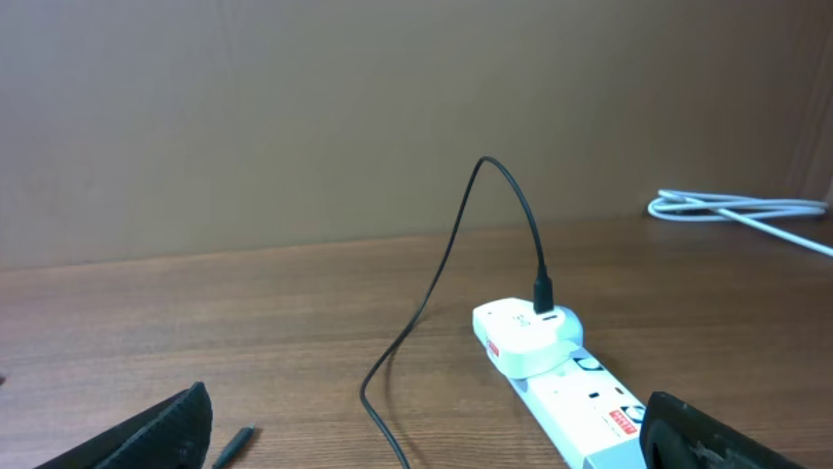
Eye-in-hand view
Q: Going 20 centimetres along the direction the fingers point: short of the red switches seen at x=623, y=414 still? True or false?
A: False.
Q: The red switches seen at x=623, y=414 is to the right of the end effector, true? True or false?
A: True.
